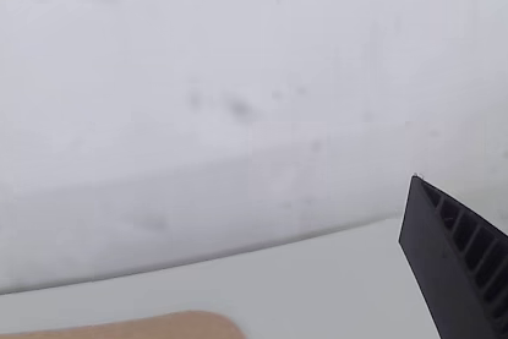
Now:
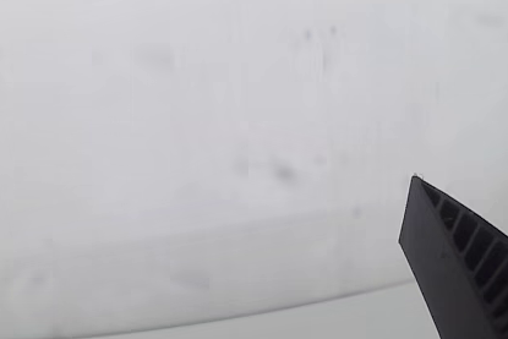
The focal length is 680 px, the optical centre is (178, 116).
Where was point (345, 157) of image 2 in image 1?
[303, 91]
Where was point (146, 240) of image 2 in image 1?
[101, 182]
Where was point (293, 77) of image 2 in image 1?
[246, 11]
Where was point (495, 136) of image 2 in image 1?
[458, 70]
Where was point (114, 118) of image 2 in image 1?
[64, 59]
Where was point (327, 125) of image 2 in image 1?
[283, 59]
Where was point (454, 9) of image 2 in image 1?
out of view
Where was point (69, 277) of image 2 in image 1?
[26, 223]
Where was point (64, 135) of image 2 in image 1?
[14, 79]
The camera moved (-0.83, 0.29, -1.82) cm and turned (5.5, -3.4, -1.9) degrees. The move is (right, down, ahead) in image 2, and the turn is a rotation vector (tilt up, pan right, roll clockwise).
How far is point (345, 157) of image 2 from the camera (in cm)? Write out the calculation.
Match in image 1: (303, 91)
Lens distortion: too large to triangulate
Depth ~ 79.5 cm
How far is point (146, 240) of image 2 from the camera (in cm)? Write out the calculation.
Match in image 1: (101, 182)
Lens distortion: small
With the camera's turn undone = (101, 182) rotated by (-5.5, 3.4, 1.9) degrees = (138, 246)
Shift in x = 138 - 146 = -8 px, too small to triangulate
Depth ~ 83.0 cm
